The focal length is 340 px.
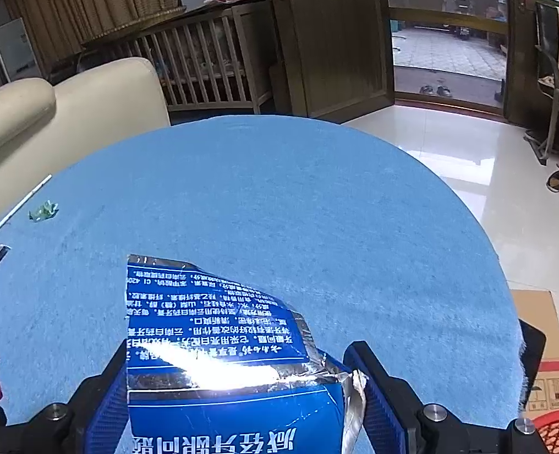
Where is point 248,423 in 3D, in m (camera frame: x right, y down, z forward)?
(-0.007, 0.054, 0.082)

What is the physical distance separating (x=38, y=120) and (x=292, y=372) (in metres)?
0.805

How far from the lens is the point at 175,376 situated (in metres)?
0.086

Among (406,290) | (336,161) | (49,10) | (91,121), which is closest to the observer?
(406,290)

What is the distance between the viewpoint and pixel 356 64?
1.944 metres

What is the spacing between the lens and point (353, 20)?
5.744 feet

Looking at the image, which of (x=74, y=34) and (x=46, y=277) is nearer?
(x=46, y=277)

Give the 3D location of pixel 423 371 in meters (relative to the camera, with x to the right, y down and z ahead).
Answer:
(0.111, 0.105, 0.222)

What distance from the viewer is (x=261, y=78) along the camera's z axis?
1994 millimetres

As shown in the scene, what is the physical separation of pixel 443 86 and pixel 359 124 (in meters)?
1.139

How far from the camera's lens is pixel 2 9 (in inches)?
99.72

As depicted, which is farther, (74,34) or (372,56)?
(74,34)

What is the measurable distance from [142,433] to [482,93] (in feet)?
10.019

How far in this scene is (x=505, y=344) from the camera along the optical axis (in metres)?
0.222

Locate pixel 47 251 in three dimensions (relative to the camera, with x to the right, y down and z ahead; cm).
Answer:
(-33.5, 3.0, 40.6)

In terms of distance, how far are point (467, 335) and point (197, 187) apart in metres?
0.388

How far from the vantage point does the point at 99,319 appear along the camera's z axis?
29.8 cm

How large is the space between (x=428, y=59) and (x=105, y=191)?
312.0 centimetres

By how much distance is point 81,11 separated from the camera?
8.228 ft

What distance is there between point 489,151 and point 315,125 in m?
1.618

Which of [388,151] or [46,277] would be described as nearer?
[46,277]

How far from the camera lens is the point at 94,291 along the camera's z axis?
33.0 centimetres

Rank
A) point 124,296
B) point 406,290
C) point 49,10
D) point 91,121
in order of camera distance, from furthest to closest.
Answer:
point 49,10 → point 91,121 → point 124,296 → point 406,290
